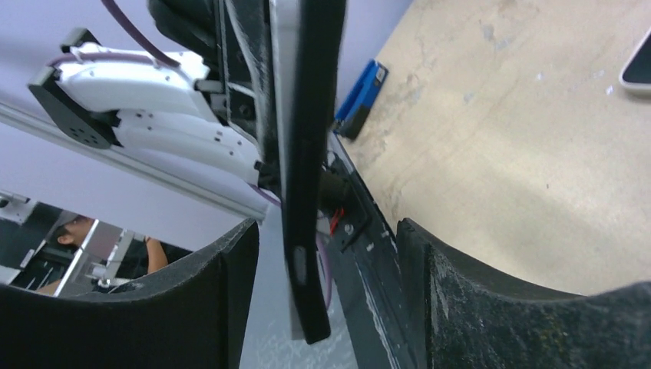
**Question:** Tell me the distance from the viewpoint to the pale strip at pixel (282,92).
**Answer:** roughly 9.3 cm

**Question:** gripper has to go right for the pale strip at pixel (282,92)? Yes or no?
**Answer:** no

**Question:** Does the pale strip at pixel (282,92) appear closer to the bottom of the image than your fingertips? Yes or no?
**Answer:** no

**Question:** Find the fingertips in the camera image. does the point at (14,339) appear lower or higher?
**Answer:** lower

